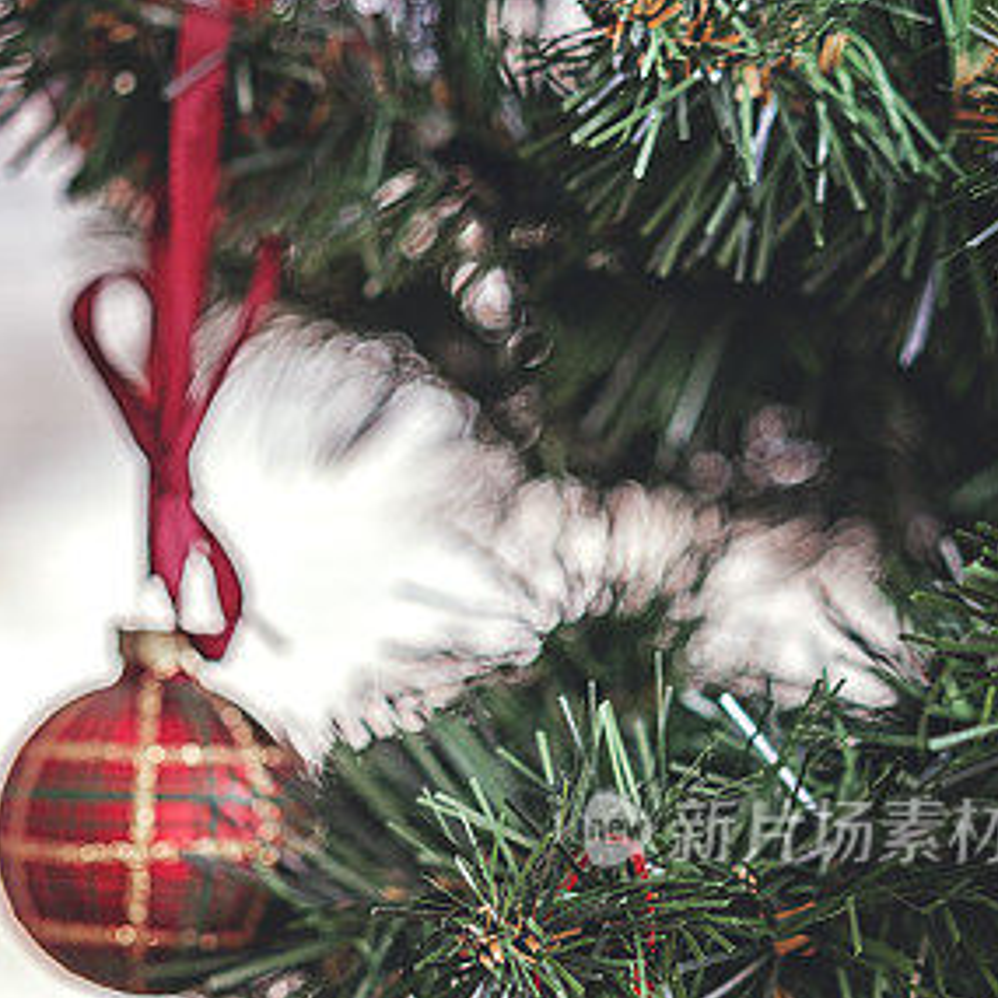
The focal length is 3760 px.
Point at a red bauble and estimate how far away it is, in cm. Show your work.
Pixel: (141, 821)
Endpoints: (106, 982), (180, 639)
Size in pixels = sqrt((180 - 106)^2 + (982 - 639)^2) = 351 px
Actual size ≈ 6.6 cm
Distance from the camera = focal length * actual size / size in pixels = 3760 * 6.6 / 351 = 70.7 cm
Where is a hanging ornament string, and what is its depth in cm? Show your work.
Pixel: (173, 327)
Endpoints: (187, 642), (194, 5)
Size in pixels = sqrt((194 - 187)^2 + (642 - 5)^2) = 637 px
Actual size ≈ 11.9 cm
Distance from the camera = focal length * actual size / size in pixels = 3760 * 11.9 / 637 = 70.2 cm
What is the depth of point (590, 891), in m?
0.607
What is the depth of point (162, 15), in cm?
67.9
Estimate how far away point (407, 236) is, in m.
0.703
